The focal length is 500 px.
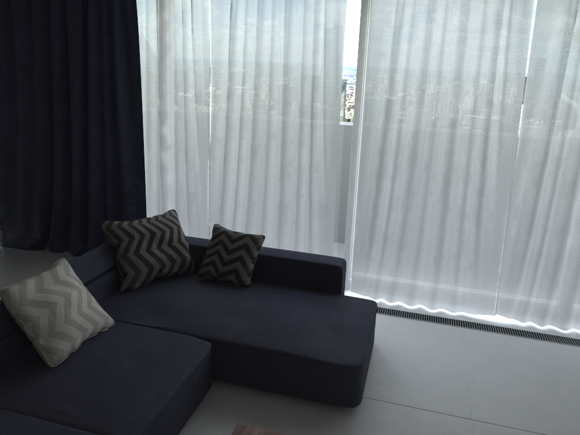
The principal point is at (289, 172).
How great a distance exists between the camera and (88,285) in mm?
3140

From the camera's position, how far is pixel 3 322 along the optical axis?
98.9 inches

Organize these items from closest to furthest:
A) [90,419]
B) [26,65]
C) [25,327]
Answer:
1. [90,419]
2. [25,327]
3. [26,65]

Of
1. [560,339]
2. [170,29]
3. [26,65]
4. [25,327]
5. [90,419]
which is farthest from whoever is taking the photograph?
[26,65]

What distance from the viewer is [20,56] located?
4483mm

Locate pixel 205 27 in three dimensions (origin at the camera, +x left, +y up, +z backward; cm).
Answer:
(69, 118, -407)

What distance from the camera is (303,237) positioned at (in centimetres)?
423

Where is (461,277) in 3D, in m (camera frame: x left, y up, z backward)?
(-1.33, -0.81, -3.87)

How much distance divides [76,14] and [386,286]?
11.3 ft

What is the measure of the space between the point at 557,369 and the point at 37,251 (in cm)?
448

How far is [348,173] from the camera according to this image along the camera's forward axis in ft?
13.5

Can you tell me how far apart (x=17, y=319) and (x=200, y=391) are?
0.99m

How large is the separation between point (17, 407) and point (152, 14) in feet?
10.2

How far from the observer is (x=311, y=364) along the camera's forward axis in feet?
8.91

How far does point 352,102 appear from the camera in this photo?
3.98m

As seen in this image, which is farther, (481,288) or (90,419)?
(481,288)

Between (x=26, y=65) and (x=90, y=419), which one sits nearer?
(x=90, y=419)

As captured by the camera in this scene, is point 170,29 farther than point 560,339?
Yes

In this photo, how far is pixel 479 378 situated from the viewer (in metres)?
3.09

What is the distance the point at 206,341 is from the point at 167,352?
0.24m

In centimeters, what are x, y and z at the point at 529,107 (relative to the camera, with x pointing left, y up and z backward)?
(-168, 45, -350)

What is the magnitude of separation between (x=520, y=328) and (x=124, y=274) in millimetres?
2896

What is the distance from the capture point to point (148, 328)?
2.93m
